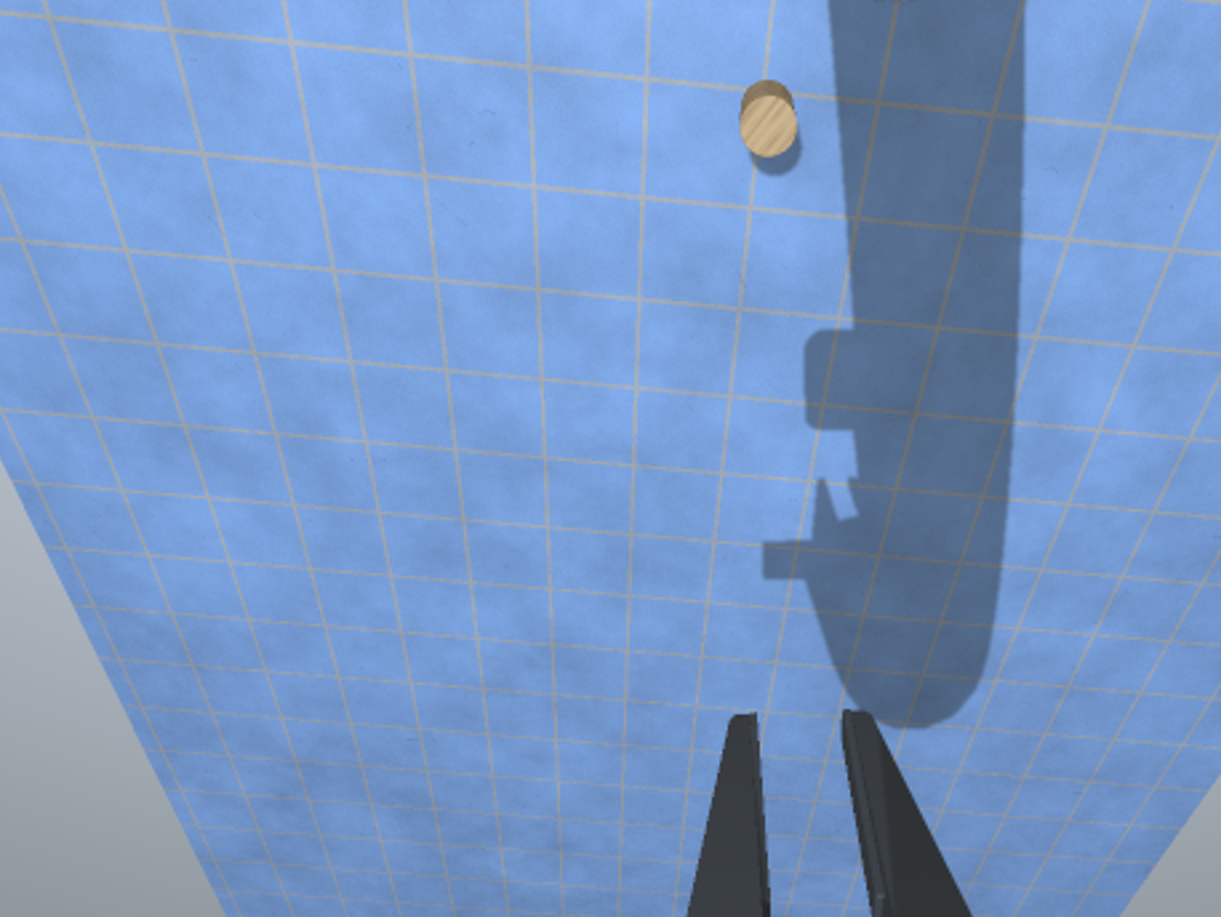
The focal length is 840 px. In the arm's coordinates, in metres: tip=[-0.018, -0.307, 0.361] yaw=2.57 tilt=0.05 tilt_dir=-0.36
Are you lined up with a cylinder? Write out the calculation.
Cylinder: pixel (769, 118)
Going straight down, the gripper lands at: (764, 141)
Error right in the picture ≈ 0.001 m
Error up in the picture ≈ 0.017 m
Picture right, in the arm's axes = (cos(yaw), sin(yaw)) = (cos(2.57), sin(2.57)) = (-0.841, 0.541)
Picture up, in the arm's axes = (-sin(yaw), cos(yaw)) = (-0.541, -0.841)
Move = error right × picture right + error up × picture up = 0.001 × (-0.841, 0.541) + 0.017 × (-0.541, -0.841) = (-0.010, -0.014) m
New position = tip + move = (-0.018, -0.307) + (-0.010, -0.014) = (-0.028, -0.321) m
Distance to move = √((-0.010)² + (-0.014)²) = 0.017 m
Lined up (within 0.02 m)? 0.017 < 0.02, so yes
